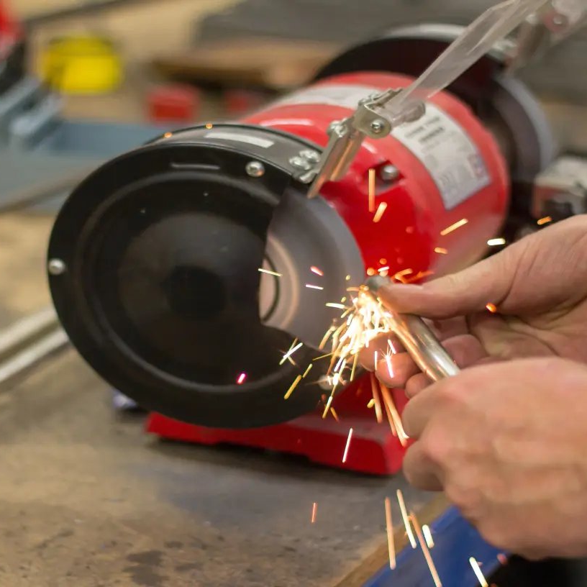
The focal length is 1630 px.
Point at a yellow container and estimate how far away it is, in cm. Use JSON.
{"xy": [81, 65], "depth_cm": 192.4}
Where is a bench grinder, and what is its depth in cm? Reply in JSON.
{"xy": [285, 254], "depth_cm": 86.1}
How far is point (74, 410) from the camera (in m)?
1.034
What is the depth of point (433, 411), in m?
0.706
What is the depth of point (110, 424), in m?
1.015
